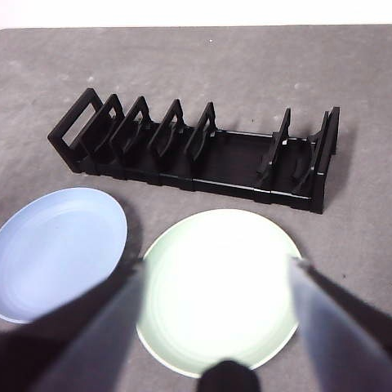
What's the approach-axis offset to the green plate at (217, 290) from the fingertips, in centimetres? 24.7 cm.
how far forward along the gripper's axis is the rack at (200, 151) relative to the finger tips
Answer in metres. 0.415 m.
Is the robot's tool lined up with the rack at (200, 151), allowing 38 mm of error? No.
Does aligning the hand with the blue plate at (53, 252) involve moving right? No.
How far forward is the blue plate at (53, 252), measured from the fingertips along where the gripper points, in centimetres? 33.0 cm.
